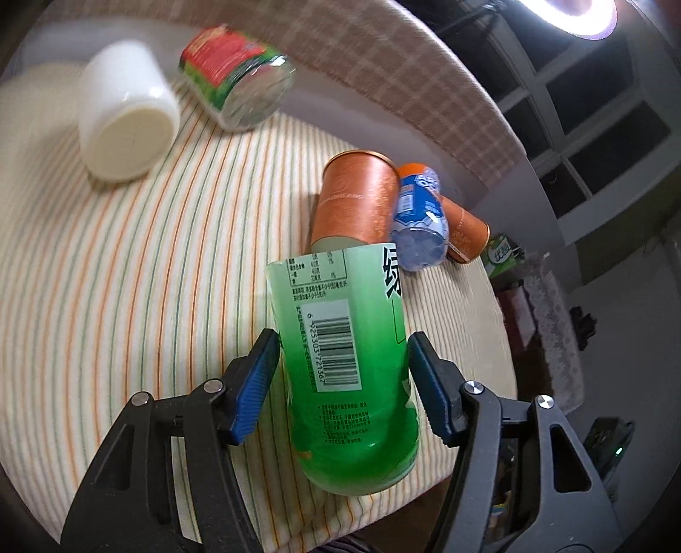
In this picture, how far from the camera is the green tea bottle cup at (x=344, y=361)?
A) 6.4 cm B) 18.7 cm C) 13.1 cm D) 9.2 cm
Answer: D
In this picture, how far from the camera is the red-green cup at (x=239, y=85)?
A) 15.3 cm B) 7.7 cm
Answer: A
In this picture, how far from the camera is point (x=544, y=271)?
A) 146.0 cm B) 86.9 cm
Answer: B
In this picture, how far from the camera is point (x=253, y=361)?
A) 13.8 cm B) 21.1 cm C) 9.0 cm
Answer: C
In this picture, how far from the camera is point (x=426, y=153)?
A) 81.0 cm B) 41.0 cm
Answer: B
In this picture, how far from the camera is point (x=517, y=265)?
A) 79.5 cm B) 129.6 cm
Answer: A
